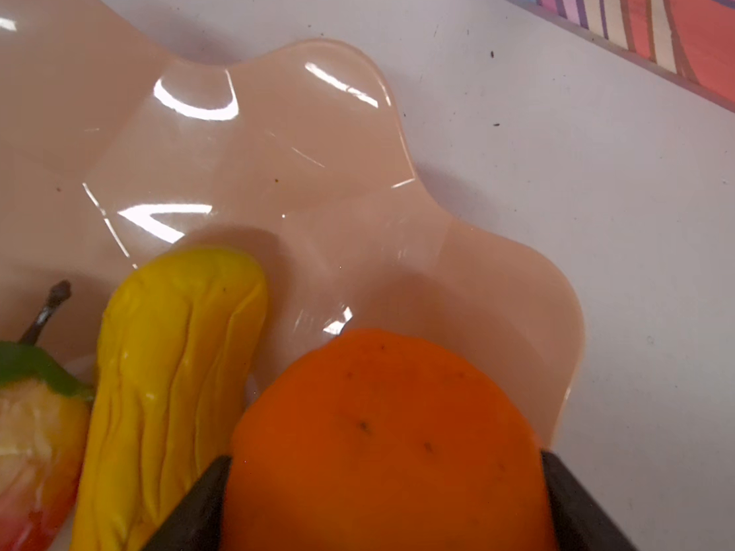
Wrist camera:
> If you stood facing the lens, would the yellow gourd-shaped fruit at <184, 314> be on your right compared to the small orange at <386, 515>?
yes
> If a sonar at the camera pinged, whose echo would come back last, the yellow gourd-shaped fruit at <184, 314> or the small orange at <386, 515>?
the yellow gourd-shaped fruit
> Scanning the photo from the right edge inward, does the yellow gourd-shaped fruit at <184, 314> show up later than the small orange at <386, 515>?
yes
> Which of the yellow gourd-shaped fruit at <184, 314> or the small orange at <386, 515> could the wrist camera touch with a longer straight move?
the yellow gourd-shaped fruit
